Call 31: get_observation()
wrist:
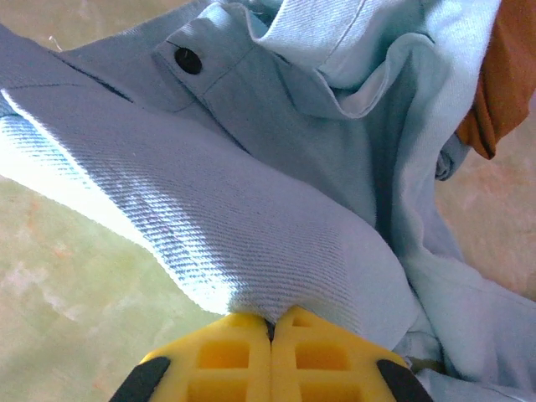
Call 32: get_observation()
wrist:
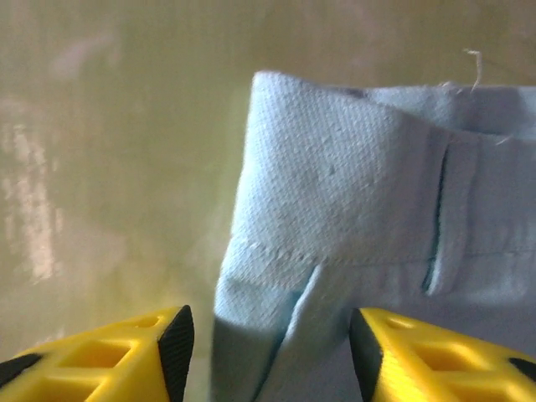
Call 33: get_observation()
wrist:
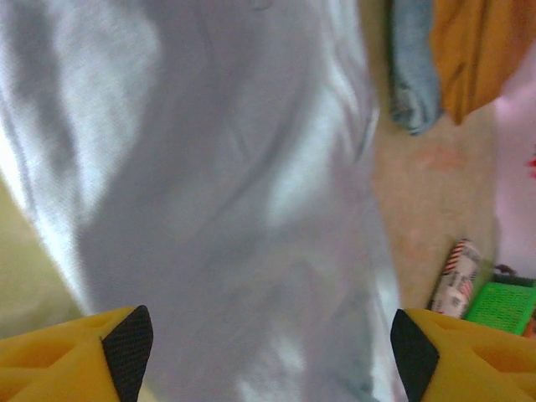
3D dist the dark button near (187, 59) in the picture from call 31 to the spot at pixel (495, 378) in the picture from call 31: 40cm
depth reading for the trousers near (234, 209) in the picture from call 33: 22cm
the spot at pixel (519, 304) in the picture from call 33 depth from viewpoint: 62cm
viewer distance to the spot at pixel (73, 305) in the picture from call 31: 18cm
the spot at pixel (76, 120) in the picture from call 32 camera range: 8cm
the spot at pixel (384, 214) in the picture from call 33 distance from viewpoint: 39cm
